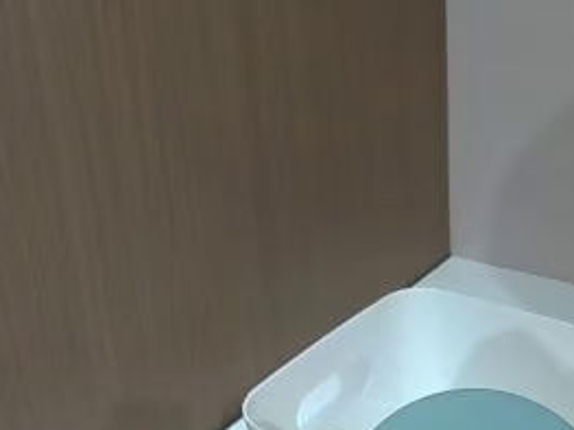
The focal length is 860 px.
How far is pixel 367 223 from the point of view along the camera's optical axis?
2.655 feet

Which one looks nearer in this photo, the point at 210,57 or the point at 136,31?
the point at 136,31

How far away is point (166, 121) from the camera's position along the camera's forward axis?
1.951 feet

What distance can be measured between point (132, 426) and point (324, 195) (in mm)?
243

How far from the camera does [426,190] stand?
2.888 feet

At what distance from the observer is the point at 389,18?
765 millimetres

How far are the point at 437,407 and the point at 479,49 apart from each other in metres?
0.70

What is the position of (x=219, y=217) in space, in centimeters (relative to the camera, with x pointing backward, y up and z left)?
(-65.3, -0.1, 4.8)

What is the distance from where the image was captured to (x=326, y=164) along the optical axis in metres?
0.74

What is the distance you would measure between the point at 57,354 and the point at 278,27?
279 millimetres

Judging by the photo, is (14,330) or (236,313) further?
(236,313)

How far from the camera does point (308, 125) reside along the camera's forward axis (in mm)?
709

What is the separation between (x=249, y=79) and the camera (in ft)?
2.12

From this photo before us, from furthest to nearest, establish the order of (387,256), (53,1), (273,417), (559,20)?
(387,256) → (559,20) → (273,417) → (53,1)

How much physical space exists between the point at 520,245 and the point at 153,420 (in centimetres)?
43.1

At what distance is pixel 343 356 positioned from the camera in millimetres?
598

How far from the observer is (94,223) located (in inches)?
22.33

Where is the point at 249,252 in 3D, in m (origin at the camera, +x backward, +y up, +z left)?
(-0.687, -0.028, 0.027)

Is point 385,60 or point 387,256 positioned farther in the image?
point 387,256

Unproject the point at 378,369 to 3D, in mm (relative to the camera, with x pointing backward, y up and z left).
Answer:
(-635, -114, -68)

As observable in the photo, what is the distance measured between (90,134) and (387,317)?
0.796 ft

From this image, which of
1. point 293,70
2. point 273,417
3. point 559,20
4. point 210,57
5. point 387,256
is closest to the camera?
point 273,417

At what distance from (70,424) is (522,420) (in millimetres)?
465
